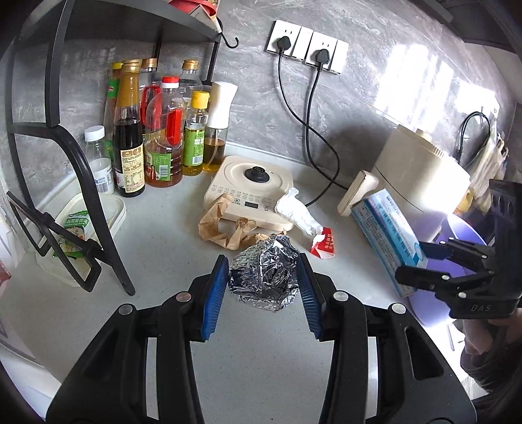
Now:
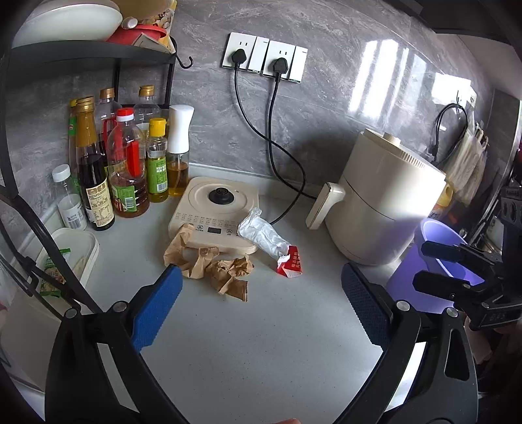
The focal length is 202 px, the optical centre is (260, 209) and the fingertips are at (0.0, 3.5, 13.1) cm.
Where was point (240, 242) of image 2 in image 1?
[277, 218]
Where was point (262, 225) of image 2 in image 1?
[298, 205]
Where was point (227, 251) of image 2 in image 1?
[263, 226]
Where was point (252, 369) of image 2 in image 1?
[284, 348]
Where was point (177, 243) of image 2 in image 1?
[213, 213]
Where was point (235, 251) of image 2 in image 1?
[272, 227]
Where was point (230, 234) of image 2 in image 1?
[267, 210]
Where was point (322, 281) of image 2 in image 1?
[353, 266]
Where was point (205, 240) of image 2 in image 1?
[242, 213]
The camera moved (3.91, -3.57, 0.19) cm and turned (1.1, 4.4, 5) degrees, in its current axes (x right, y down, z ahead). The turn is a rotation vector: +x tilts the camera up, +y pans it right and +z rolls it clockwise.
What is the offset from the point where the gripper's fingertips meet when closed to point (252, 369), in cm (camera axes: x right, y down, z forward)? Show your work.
Match in image 1: (284, 348)
Lens distortion: too large to triangulate
Estimated depth ≈ 19.6 cm
Right of the camera ≈ -1.1 cm
Down from the camera ≈ 20.5 cm
Offset = (right, down, depth) - fingertips = (-1.1, 20.5, 19.6) - (0.0, 3.5, 13.1) = (-1.1, 17.0, 6.5) cm
Would closing now pinch that exact spot? no
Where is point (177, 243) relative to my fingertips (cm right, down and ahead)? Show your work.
Match in image 1: (213, 213)
Lens distortion: too large to triangulate
Estimated depth ≈ 30.5 cm
Right of the camera ≈ -13.5 cm
Down from the camera ≈ 5.6 cm
Offset = (right, down, depth) - fingertips = (-13.5, 5.6, 30.5) - (0.0, 3.5, 13.1) = (-13.5, 2.1, 17.4) cm
Would closing now pinch that exact spot? no
